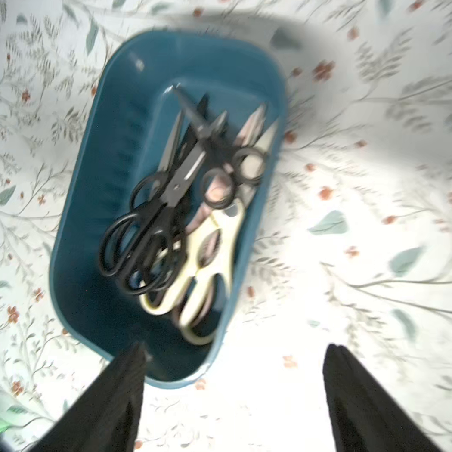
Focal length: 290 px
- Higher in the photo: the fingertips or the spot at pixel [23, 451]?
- The fingertips
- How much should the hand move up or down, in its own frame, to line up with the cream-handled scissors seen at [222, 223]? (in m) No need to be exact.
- Down: 0.05 meters
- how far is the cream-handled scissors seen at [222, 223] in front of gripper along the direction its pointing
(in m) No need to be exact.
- 0.15 meters
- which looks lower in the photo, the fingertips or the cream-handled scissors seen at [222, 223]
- The fingertips
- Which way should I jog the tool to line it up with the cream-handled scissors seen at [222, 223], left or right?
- Left
